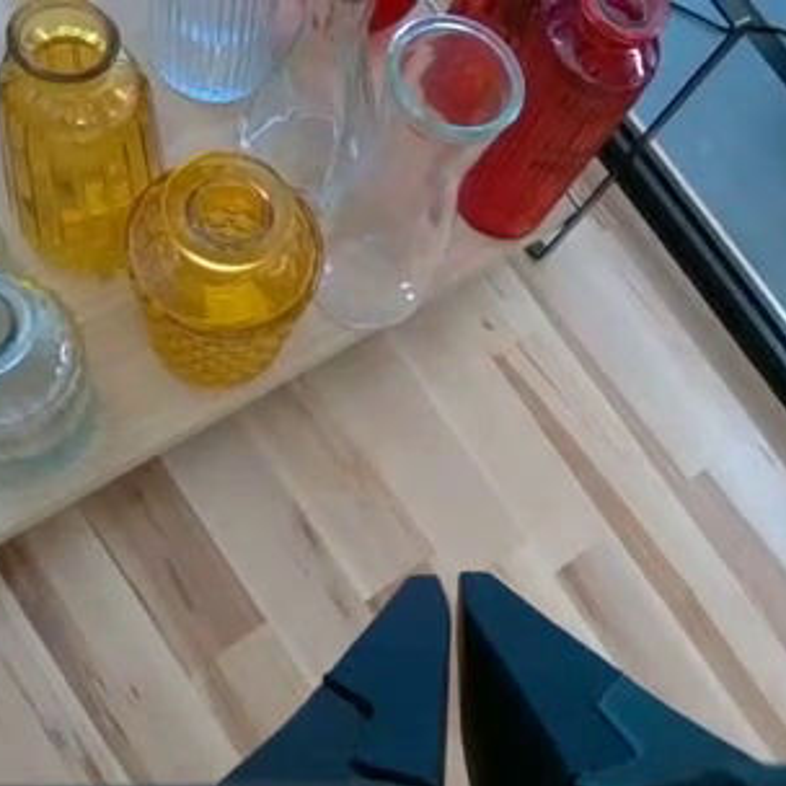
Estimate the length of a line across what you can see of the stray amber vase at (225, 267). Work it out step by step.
Real span ~ 6.9 cm
Opposite edges: (139, 293), (320, 240)
Span in pixels = sqrt((320 - 139)**2 + (293 - 240)**2) = 189 px
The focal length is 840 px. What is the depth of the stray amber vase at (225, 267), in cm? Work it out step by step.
Depth = focal length * real span / span in pixels = 840 * 6.9 / 189 = 30.7 cm
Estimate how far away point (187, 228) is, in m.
0.286
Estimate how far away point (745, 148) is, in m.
1.693
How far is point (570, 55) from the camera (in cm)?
32.6
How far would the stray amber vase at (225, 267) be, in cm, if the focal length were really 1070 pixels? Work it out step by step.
Depth = focal length * real span / span in pixels = 1070 * 6.9 / 189 = 39.1 cm
